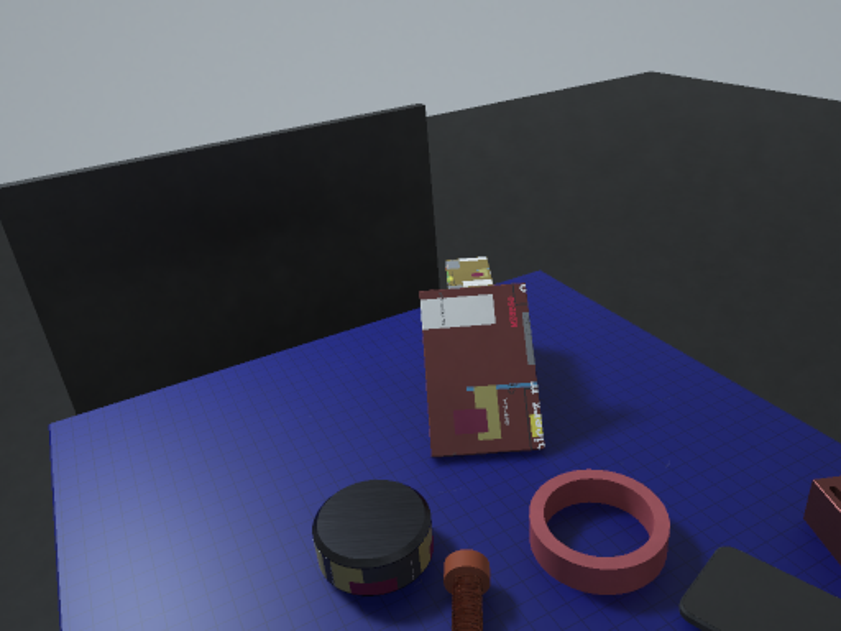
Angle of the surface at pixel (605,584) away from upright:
0°
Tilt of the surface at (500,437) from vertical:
45°
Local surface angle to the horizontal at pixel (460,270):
0°
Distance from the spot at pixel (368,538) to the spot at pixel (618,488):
19 centimeters
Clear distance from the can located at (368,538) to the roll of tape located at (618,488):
7 centimeters
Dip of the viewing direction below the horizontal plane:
28°
